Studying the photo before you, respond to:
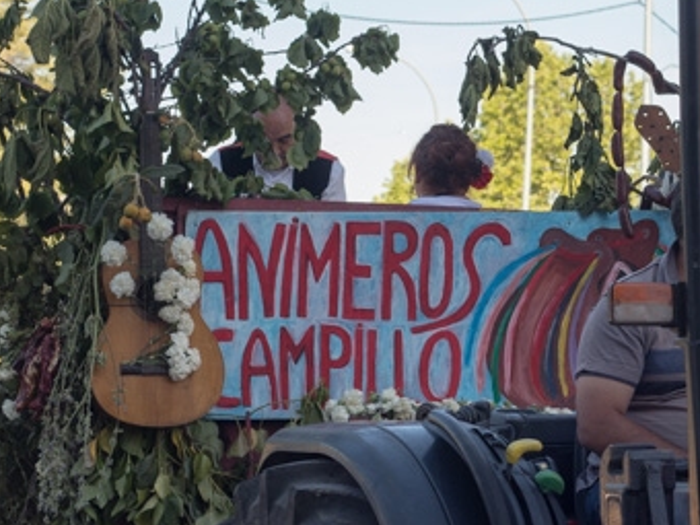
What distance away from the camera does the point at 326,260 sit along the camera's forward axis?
6853 millimetres

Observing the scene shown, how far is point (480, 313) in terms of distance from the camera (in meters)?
6.84

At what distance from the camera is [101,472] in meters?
6.57

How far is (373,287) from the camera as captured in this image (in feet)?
22.5

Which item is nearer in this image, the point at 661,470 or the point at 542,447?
the point at 661,470

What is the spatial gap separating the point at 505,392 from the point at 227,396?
814 mm

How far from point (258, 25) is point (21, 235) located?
948 mm

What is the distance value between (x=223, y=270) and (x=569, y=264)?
1.02m

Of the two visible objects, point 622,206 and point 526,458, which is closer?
point 526,458

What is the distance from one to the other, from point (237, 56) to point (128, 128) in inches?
18.1

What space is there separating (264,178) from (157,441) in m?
0.96

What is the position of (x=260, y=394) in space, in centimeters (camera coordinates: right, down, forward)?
(-26, 39, 682)

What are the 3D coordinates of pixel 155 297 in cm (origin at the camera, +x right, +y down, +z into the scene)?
(-55, 10, 660)

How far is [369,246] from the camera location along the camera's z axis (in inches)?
270

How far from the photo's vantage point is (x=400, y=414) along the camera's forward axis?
6592 millimetres

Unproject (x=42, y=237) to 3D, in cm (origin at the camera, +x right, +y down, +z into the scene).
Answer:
(-91, -7, 696)

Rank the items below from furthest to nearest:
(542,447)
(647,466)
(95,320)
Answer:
1. (95,320)
2. (542,447)
3. (647,466)

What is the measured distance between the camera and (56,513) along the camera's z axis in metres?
6.59

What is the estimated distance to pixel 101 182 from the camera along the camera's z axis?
22.1 ft

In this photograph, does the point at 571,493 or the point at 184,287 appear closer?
the point at 571,493

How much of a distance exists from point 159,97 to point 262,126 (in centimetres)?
33

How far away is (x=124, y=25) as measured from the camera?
6.82 m

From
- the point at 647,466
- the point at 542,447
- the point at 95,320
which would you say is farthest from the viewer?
the point at 95,320
